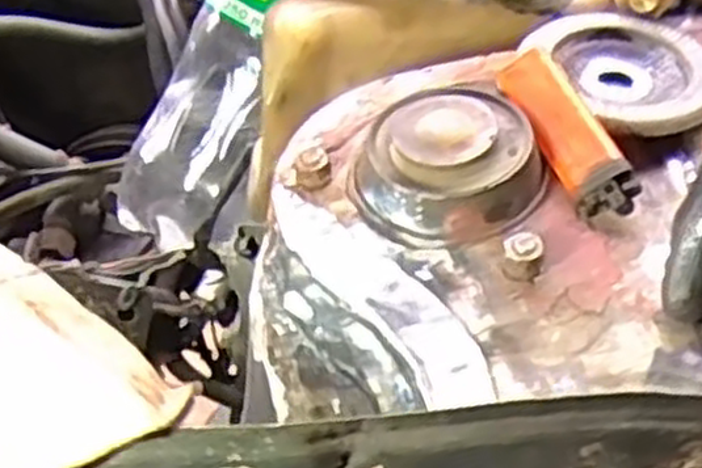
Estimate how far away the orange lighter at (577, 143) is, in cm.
38.1
